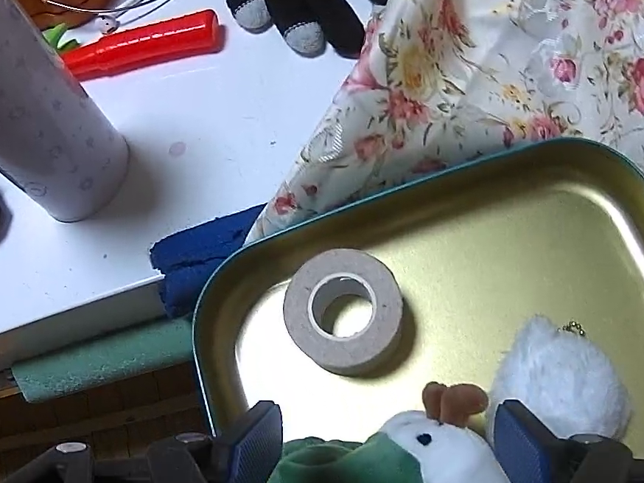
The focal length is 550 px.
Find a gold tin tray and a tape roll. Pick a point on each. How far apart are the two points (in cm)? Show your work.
Gold tin tray: pixel (559, 231), depth ≈ 23.5 cm
Tape roll: pixel (334, 273), depth ≈ 21.3 cm
Difference in the image plane ≈ 9.8 cm
Depth difference = 23.5 - 21.3 = 2.2 cm
Total distance = √(difference in the image plane² + depth difference²) = √(9.8² + 2.2²) = 10.0 cm
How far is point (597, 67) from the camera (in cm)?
23.4
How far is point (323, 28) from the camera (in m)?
0.288
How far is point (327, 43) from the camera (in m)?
0.290
